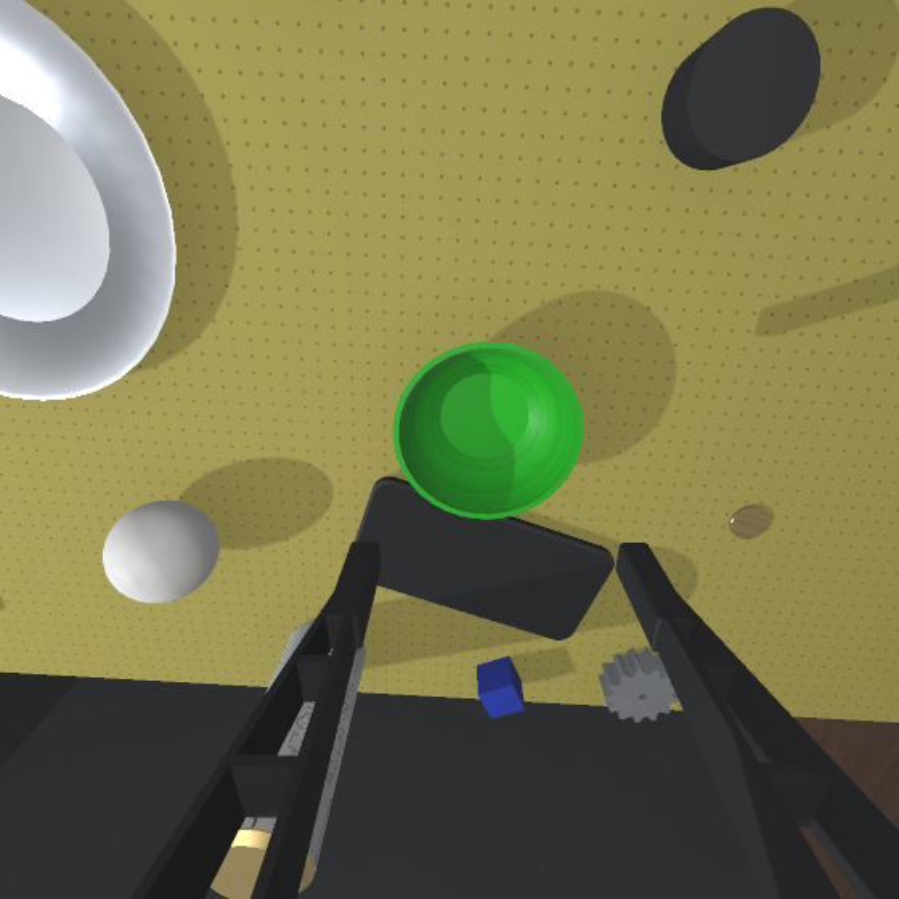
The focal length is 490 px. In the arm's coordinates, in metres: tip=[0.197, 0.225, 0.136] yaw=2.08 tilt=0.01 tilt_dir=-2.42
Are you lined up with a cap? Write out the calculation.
Cap: at (742, 90)
Spot straight below the gripper: (484, 439)
Offset right in the image ≈ 0.095 m
Offset up in the image ≈ 0.153 m
Image right, in the arm's axes = (cos(yaw), sin(yaw)) = (cos(2.08), sin(2.08)) = (-0.487, 0.873)
Image up, in the arm's axes = (-sin(yaw), cos(yaw)) = (-0.873, -0.487)
Move = offset right × image right + offset up × image up = 0.095 × (-0.487, 0.873) + 0.153 × (-0.873, -0.487) = (-0.180, 0.008) m
Goal = tip + move = (0.197, 0.225) + (-0.180, 0.008) = (0.017, 0.233) m
Distance to move = √((-0.180)² + 0.008²) = 0.180 m
Lined up (within 0.02 m)? 0.180 ≥ 0.02, so no
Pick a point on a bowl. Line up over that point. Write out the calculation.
Bowl: at (488, 431)
Spot straight below the gripper: (484, 439)
Offset right in the image ≈ 0.002 m
Offset up in the image ≈ 0.005 m
Image right, in the arm's axes = (cos(yaw), sin(yaw)) = (cos(2.08), sin(2.08)) = (-0.487, 0.873)
Image up, in the arm's axes = (-sin(yaw), cos(yaw)) = (-0.873, -0.487)
Move = offset right × image right + offset up × image up = 0.002 × (-0.487, 0.873) + 0.005 × (-0.873, -0.487) = (-0.005, -0.001) m
Goal = tip + move = (0.197, 0.225) + (-0.005, -0.001) = (0.192, 0.224) m
Distance to move = √((-0.005)² + (-0.001)²) = 0.005 m
Lined up before moving (within 0.02 m)? 0.005 < 0.02, so yes
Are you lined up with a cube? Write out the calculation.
Cube: at (500, 687)
Spot straight below the gripper: (484, 439)
Offset right in the image ≈ 0.012 m
Offset up in the image ≈ -0.167 m
Image right, in the arm's axes = (cos(yaw), sin(yaw)) = (cos(2.08), sin(2.08)) = (-0.487, 0.873)
Image up, in the arm's axes = (-sin(yaw), cos(yaw)) = (-0.873, -0.487)
Move = offset right × image right + offset up × image up = 0.012 × (-0.487, 0.873) + (-0.167) × (-0.873, -0.487) = (0.140, 0.092) m
Goal = tip + move = (0.197, 0.225) + (0.140, 0.092) = (0.337, 0.317) m
Distance to move = √(0.140² + 0.092²) = 0.168 m
Lined up (within 0.02 m)? 0.168 ≥ 0.02, so no
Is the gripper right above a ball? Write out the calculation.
Ball: at (161, 551)
Spot straight below the gripper: (484, 439)
Offset right in the image ≈ -0.168 m
Offset up in the image ≈ -0.044 m
Image right, in the arm's axes = (cos(yaw), sin(yaw)) = (cos(2.08), sin(2.08)) = (-0.487, 0.873)
Image up, in the arm's axes = (-sin(yaw), cos(yaw)) = (-0.873, -0.487)
Move = offset right × image right + offset up × image up = -0.168 × (-0.487, 0.873) + (-0.044) × (-0.873, -0.487) = (0.120, -0.125) m
Goal = tip + move = (0.197, 0.225) + (0.120, -0.125) = (0.317, 0.100) m
Distance to move = √(0.120² + (-0.125)²) = 0.173 m
Lined up (within 0.02 m)? 0.173 ≥ 0.02, so no
